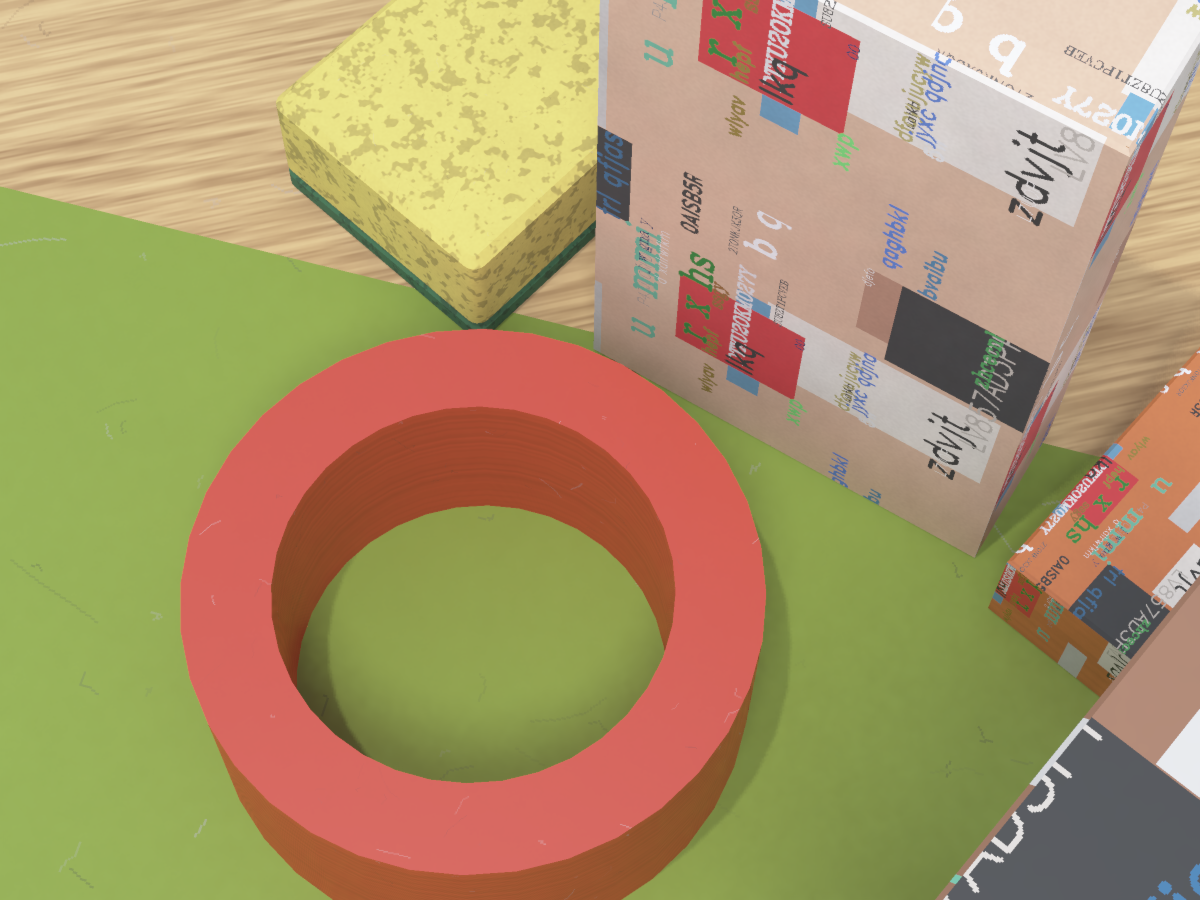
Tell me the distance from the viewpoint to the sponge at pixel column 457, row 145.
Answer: 0.522 m
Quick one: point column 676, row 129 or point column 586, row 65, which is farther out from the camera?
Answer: point column 586, row 65
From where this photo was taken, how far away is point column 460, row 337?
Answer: 0.487 m
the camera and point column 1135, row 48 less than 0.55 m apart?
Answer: yes
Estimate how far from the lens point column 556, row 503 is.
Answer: 0.515 m
